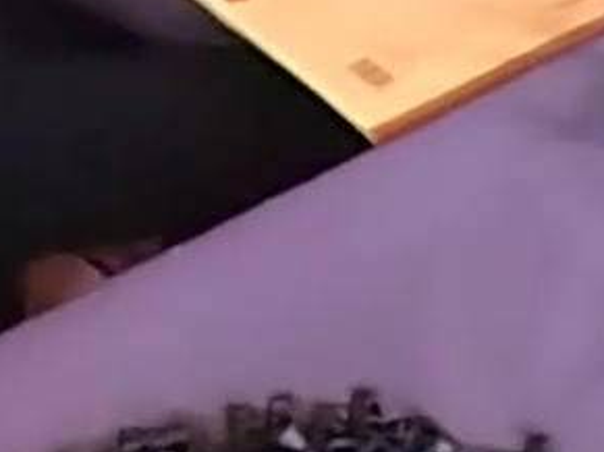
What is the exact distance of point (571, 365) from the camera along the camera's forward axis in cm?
42.3

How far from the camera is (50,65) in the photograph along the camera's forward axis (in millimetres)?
767

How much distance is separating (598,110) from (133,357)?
20.6 centimetres

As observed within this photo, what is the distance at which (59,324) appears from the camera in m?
0.421

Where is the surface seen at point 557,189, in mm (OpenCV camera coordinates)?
(84, -12, 480)

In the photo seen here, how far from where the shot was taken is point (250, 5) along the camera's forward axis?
0.588 meters

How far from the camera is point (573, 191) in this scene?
18.83 inches

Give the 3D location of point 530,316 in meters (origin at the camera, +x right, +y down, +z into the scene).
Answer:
(0.068, 0.027, 0.434)

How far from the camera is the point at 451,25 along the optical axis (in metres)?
0.577

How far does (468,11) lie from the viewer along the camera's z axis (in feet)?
1.925

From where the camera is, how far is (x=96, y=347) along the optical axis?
416 mm

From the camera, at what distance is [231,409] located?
15.72 inches

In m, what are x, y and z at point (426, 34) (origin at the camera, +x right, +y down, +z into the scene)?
(0.049, -0.077, 0.571)
